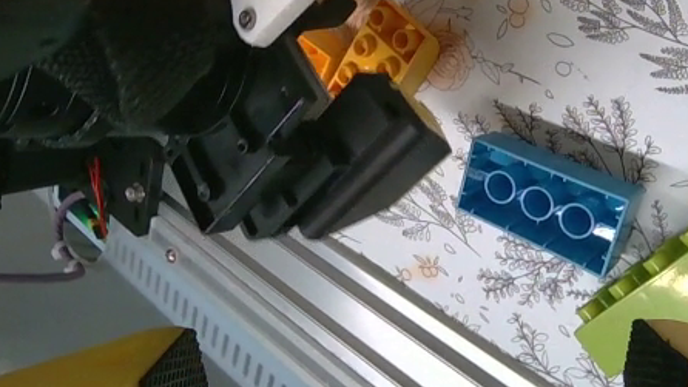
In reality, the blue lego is 3.5 cm wide.
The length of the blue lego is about 6.5 cm.
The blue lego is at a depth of 22.0 cm.
